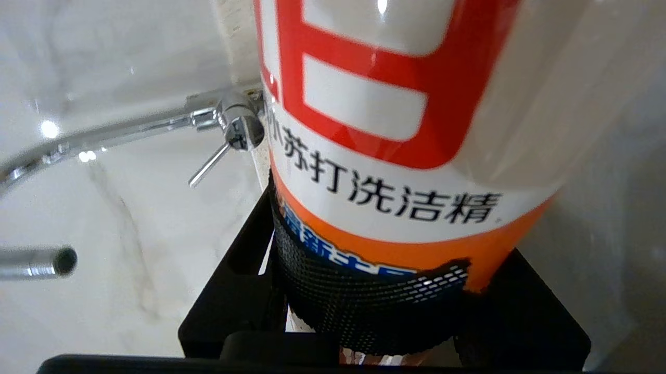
i need the depth for the spot at pixel (126, 51)
(in cm)
about 40.8 cm
i need the depth for the chrome tap at (229, 122)
(in cm)
about 36.1 cm
i need the depth for the spot at pixel (96, 229)
(in cm)
about 52.0 cm
i need the depth for the spot at pixel (101, 164)
(in cm)
about 46.9 cm
i need the depth for the spot at pixel (626, 276)
(in cm)
about 32.2 cm
